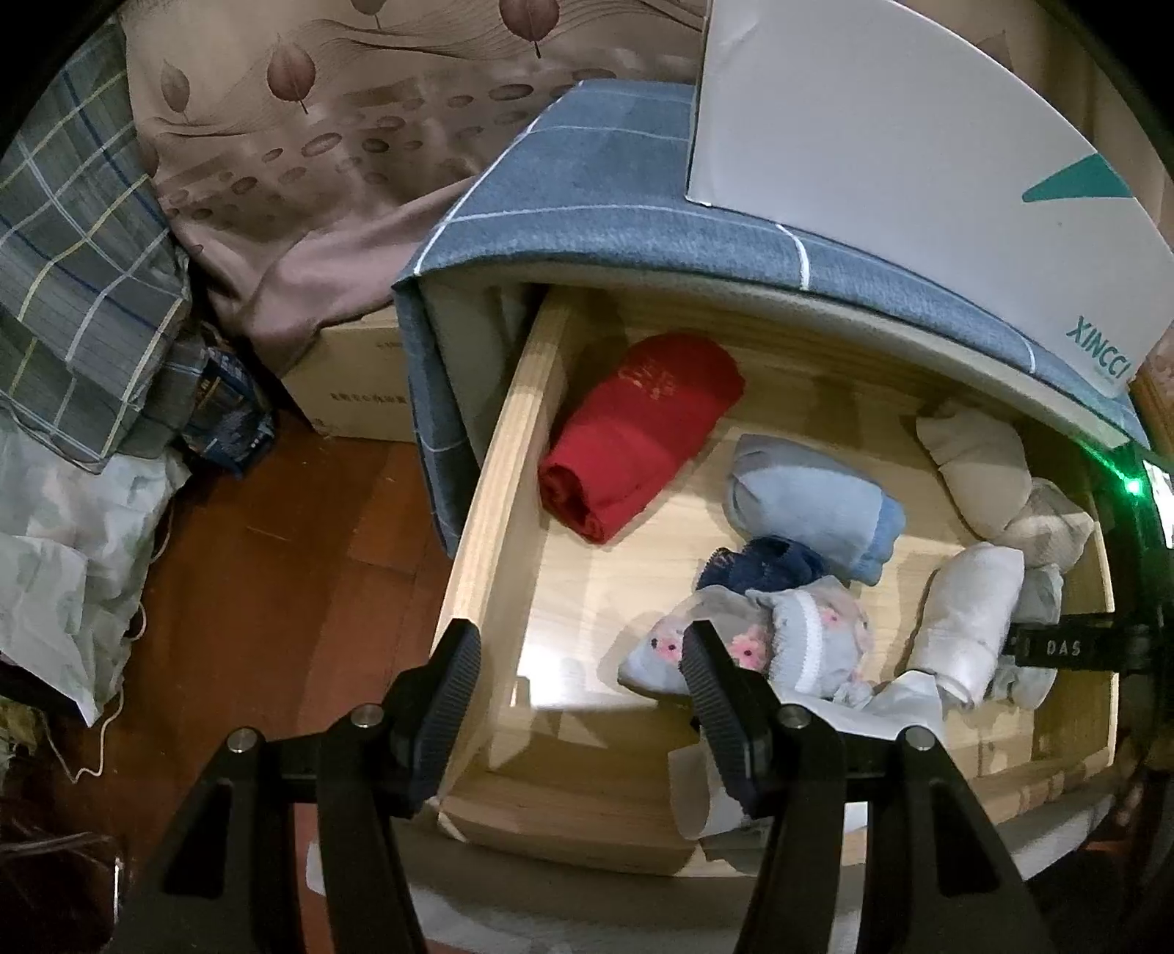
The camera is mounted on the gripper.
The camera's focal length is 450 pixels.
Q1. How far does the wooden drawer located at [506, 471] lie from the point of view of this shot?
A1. 169 millimeters

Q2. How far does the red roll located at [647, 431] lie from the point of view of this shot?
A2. 208 millimeters

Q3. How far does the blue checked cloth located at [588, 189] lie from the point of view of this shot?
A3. 149 millimeters

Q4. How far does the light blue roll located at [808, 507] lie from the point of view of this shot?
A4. 202 millimeters

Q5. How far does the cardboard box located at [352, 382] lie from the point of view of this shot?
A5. 518 millimeters

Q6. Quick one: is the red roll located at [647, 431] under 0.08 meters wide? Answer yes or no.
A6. yes

